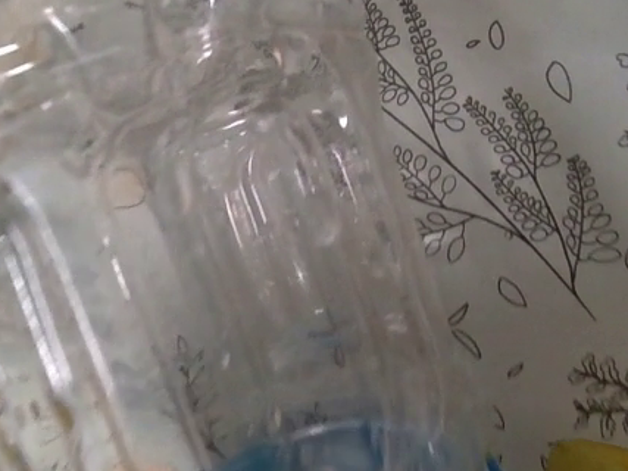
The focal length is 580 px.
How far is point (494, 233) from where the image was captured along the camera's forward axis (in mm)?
104

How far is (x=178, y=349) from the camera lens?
11.5 centimetres

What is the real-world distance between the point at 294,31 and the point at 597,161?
0.057 meters

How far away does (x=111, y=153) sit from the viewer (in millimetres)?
112

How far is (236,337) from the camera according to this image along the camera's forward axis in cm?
11.3

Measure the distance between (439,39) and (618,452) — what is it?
0.236ft

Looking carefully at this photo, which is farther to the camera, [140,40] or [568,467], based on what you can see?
[140,40]

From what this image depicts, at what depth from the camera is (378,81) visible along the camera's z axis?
10.4 centimetres

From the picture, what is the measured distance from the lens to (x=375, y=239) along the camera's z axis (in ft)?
0.350

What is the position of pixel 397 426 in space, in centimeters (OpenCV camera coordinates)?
(1.5, 3.5, 10.6)

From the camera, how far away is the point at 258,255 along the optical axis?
11.0 cm

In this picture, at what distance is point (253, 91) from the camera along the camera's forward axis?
10.7 centimetres

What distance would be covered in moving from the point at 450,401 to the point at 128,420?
0.065 m

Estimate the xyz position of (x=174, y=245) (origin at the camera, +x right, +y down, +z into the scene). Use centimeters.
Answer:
(-2.8, 0.2, 11.2)

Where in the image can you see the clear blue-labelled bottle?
[246,268]

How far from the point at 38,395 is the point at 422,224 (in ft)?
0.279
